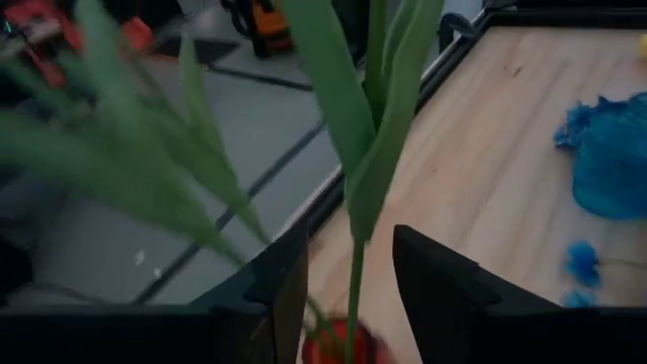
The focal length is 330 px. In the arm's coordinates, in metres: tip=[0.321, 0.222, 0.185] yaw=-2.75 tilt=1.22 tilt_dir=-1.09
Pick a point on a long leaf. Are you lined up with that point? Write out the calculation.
Long leaf: at (317, 34)
Spot straight below the gripper: (355, 242)
Error right in the picture ≈ 0.003 m
Error up in the picture ≈ 0.023 m
Picture right, in the arm's axes = (cos(yaw), sin(yaw)) = (cos(-2.75), sin(-2.75)) = (-0.924, -0.382)
Picture up, in the arm's axes = (-sin(yaw), cos(yaw)) = (0.382, -0.924)
Move = error right * picture right + error up * picture up = 0.003 * (-0.924, -0.382) + 0.023 * (0.382, -0.924) = (0.006, -0.022) m
Target = tip + move = (0.321, 0.222) + (0.006, -0.022) = (0.327, 0.200) m
Length of the move = sqrt(0.006^2 + (-0.022)^2) = 0.023 m
Lined up (within 0.02 m)? 0.023 >= 0.02, so no
